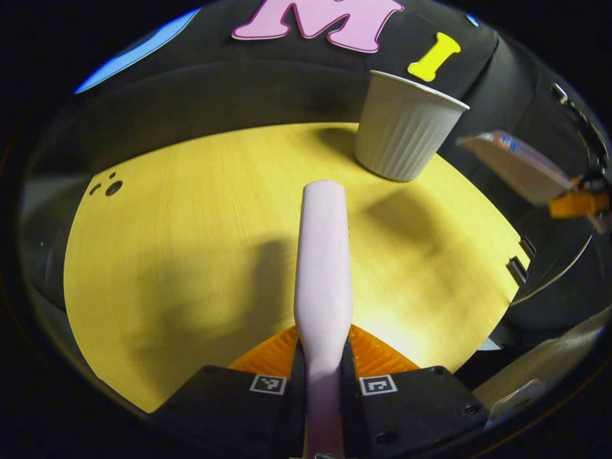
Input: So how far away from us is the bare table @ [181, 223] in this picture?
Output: 282mm
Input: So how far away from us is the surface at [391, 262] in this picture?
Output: 281mm
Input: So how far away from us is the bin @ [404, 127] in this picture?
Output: 280mm
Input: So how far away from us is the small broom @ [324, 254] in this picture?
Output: 121mm
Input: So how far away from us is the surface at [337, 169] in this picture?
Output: 402mm
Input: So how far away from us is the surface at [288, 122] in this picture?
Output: 489mm
